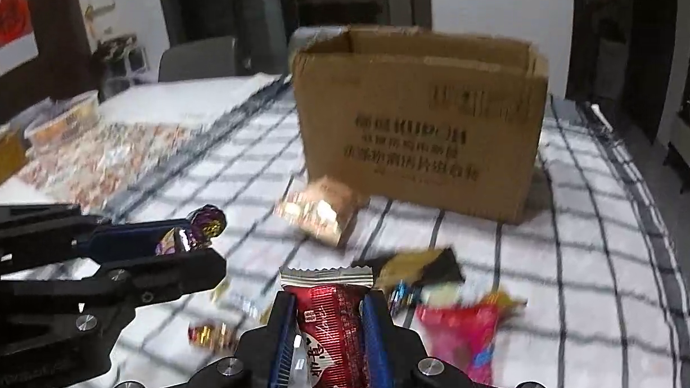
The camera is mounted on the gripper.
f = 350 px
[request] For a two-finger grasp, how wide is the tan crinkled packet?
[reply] 0.06 m
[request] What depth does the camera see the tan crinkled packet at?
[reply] 0.31 m
